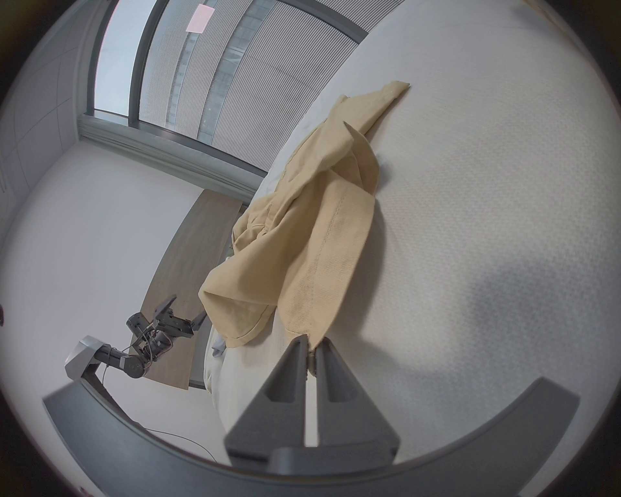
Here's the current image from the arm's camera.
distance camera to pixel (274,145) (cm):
138
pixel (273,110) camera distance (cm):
112
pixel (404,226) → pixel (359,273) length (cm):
4
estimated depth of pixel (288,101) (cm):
106
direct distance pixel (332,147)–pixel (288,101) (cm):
150
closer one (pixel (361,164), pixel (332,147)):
pixel (332,147)
